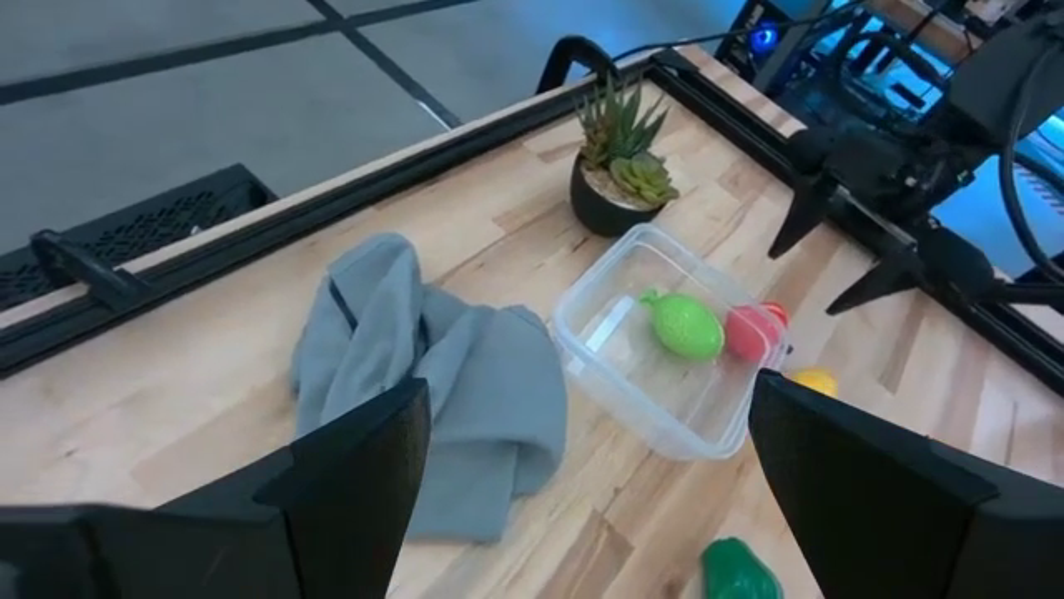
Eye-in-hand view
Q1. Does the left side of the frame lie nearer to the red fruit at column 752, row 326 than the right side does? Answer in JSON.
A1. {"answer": "no"}

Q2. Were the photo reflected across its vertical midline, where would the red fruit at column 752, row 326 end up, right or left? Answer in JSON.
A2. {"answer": "left"}

